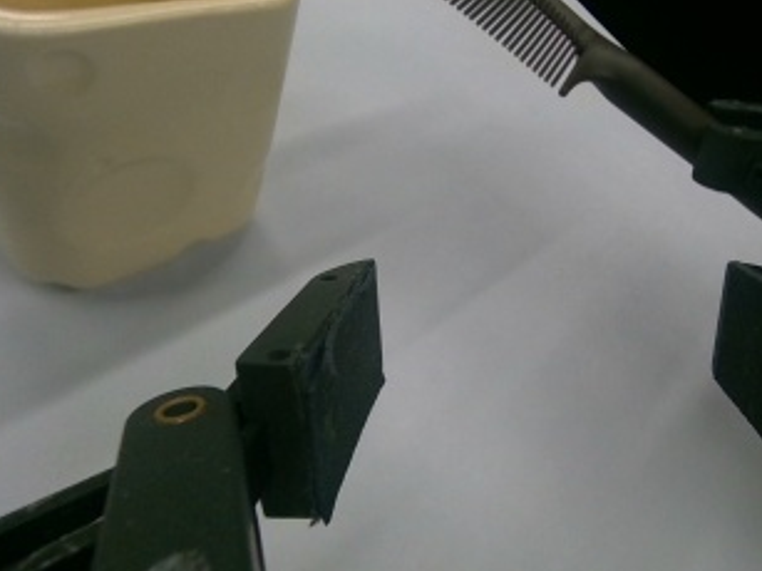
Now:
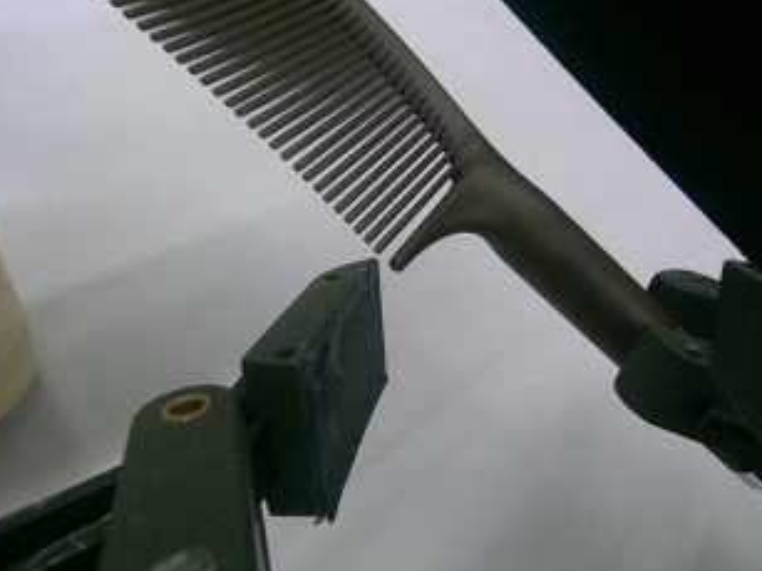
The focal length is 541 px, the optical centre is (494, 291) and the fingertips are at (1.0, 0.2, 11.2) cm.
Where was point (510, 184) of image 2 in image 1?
[613, 53]
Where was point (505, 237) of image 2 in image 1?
[614, 84]
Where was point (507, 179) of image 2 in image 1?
[611, 51]
